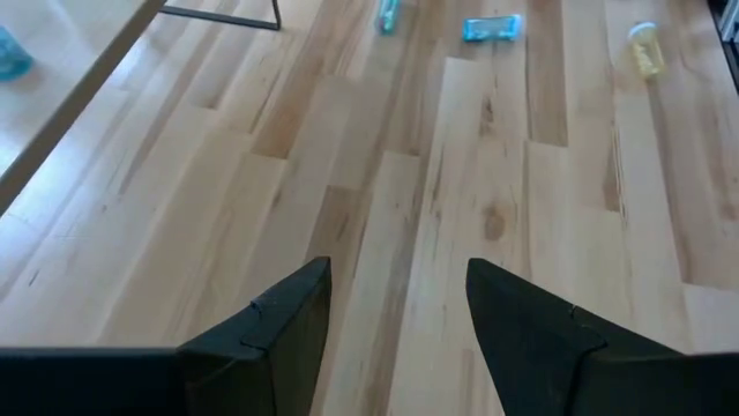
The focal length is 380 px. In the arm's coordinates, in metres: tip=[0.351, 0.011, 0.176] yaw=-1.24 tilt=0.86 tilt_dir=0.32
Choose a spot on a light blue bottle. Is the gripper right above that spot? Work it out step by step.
Light blue bottle: pixel (489, 28)
Where the gripper would land: (385, 363)
Error right in the image ≈ 0.124 m
Error up in the image ≈ 0.354 m
Image right, in the arm's axes = (cos(yaw), sin(yaw)) = (cos(-1.24), sin(-1.24)) = (0.325, -0.946)
Image up, in the arm's axes = (-sin(yaw), cos(yaw)) = (0.946, 0.325)
Move = error right * image right + error up * image up = 0.124 * (0.325, -0.946) + 0.354 * (0.946, 0.325) = (0.375, -0.002) m
Target = tip + move = (0.351, 0.011) + (0.375, -0.002) = (0.726, 0.009) m
Length of the move = sqrt(0.375^2 + (-0.002)^2) = 0.375 m
Lined up (within 0.02 m)? 0.375 >= 0.02, so no
